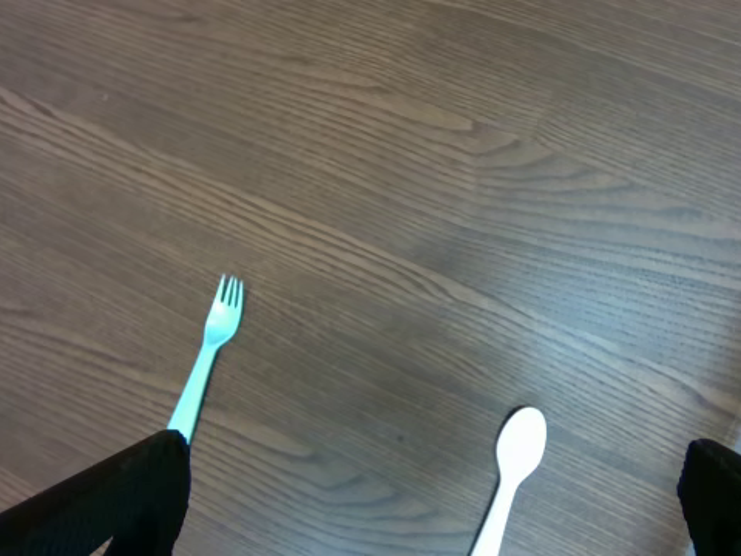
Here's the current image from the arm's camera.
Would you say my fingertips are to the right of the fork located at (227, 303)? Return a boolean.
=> True
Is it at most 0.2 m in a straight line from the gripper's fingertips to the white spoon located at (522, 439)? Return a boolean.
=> False
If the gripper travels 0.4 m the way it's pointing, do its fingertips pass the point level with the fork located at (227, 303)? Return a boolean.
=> True
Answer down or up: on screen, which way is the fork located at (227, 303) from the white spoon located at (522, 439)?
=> up
